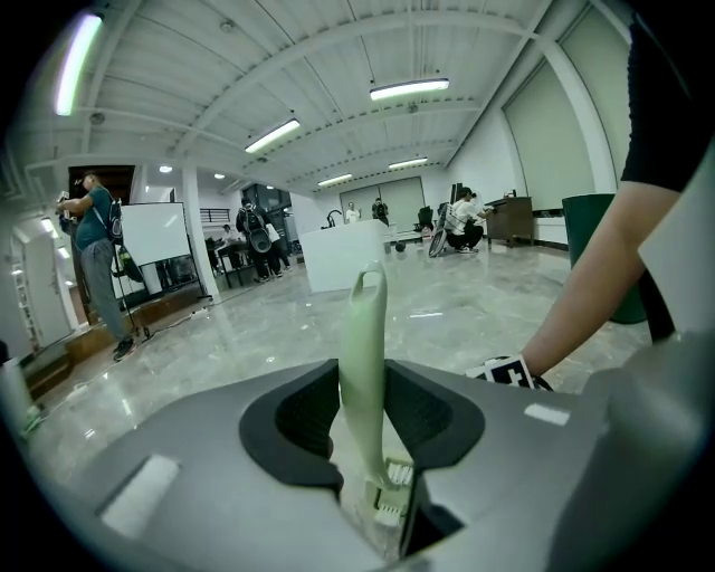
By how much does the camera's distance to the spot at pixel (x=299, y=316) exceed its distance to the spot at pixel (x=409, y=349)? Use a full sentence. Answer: Seen from the camera, the spot at pixel (x=299, y=316) lies further off than the spot at pixel (x=409, y=349) by about 49 centimetres.
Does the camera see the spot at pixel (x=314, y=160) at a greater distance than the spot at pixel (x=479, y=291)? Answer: Yes
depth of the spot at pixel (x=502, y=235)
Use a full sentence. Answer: The picture puts the spot at pixel (x=502, y=235) at a depth of 213 centimetres.
